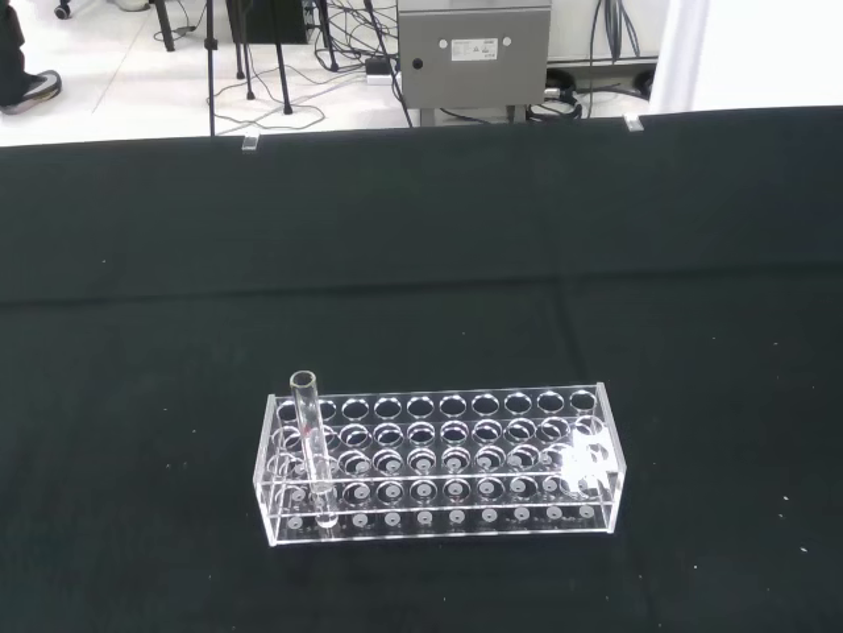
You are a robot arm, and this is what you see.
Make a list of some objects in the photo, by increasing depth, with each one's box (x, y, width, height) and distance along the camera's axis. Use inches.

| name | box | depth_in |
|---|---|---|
| glass test tube | [290, 371, 49, 158] | 19.5 |
| clear acrylic test tube rack | [253, 382, 373, 164] | 22.7 |
| black tripod | [204, 0, 88, 137] | 93.4 |

